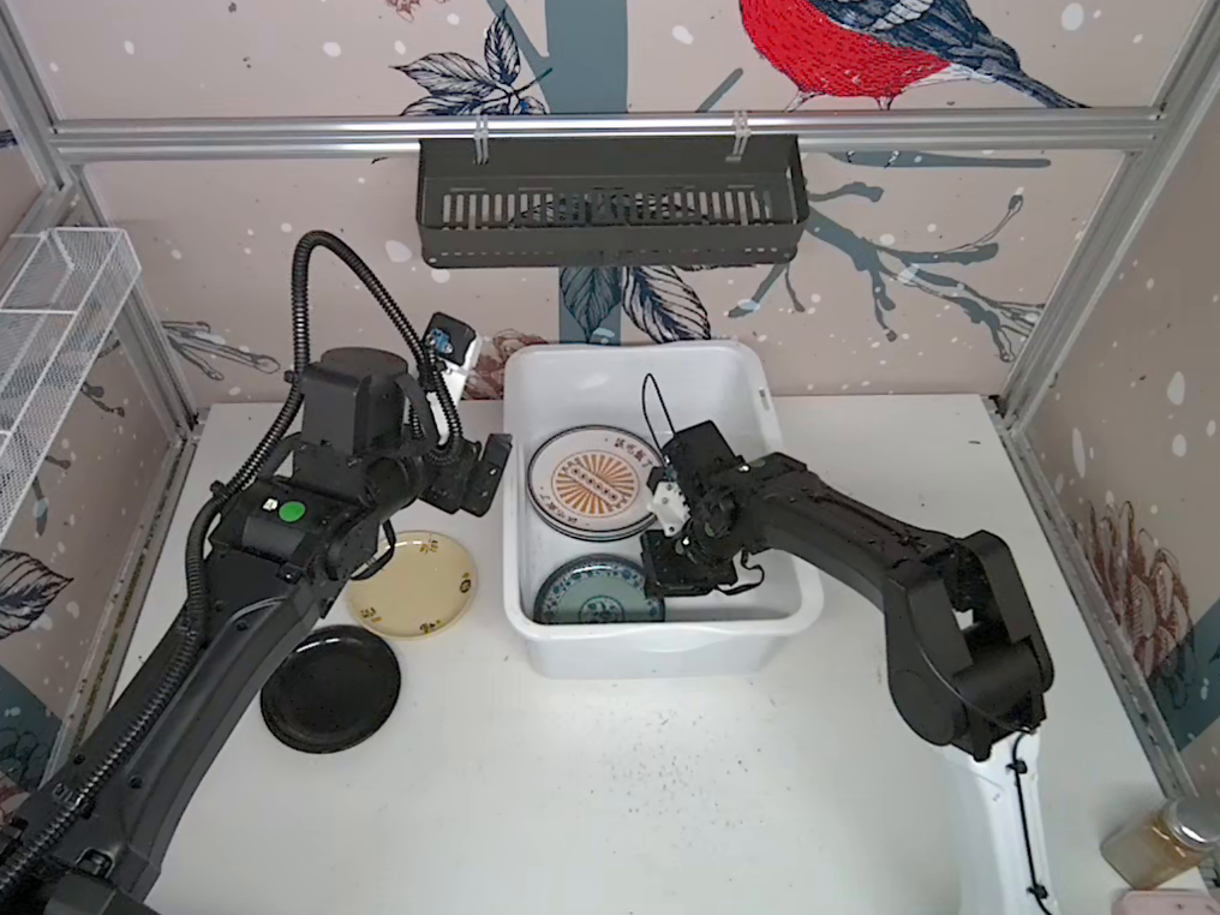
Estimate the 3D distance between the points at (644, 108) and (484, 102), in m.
0.17
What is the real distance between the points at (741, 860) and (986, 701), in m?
0.36
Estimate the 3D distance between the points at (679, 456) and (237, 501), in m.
0.46
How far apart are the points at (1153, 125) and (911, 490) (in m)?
0.48
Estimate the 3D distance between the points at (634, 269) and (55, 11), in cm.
68.4
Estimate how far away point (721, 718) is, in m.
0.94
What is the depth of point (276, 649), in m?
0.51
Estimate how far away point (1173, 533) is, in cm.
100.1
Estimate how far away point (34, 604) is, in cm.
94.9
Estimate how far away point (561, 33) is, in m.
0.90
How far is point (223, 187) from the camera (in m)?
1.02
